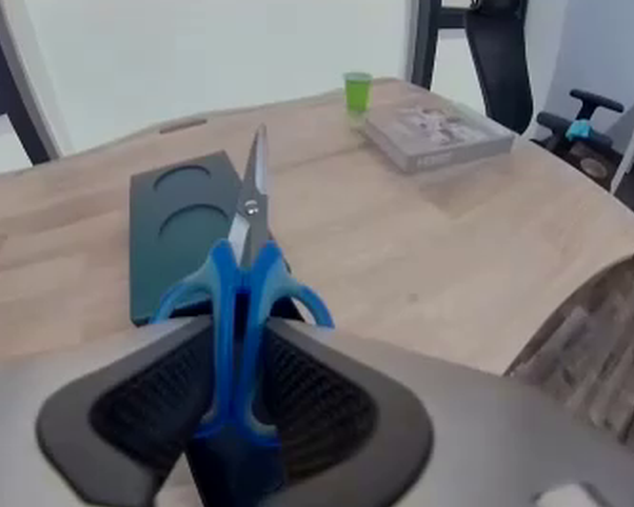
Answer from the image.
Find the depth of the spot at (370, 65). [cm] 117.3 centimetres.
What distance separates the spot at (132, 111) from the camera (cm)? 81.2 centimetres.
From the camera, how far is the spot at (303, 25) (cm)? 89.4 centimetres.
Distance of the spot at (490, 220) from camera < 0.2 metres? No.
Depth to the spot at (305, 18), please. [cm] 87.5 centimetres.
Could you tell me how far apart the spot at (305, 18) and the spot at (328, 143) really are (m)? 0.741 metres.
